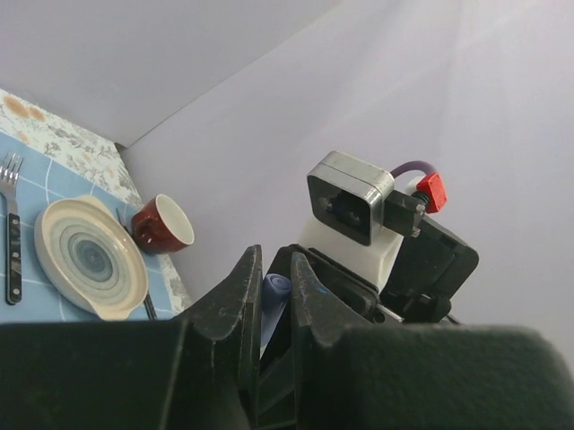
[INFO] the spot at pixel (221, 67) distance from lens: 0.785 meters.
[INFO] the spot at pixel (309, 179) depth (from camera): 0.189 meters.
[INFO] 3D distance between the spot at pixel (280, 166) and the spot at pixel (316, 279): 0.678 meters.
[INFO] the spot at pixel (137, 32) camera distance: 0.595 meters.
